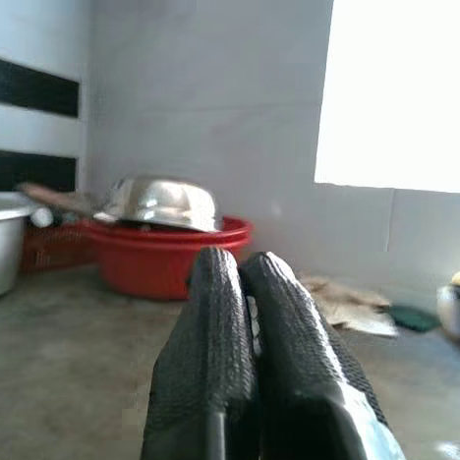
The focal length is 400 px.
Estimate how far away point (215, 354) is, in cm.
6.1
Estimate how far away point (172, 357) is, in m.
0.065
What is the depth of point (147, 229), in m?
0.582
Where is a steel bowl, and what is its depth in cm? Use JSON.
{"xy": [143, 199], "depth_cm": 61.6}
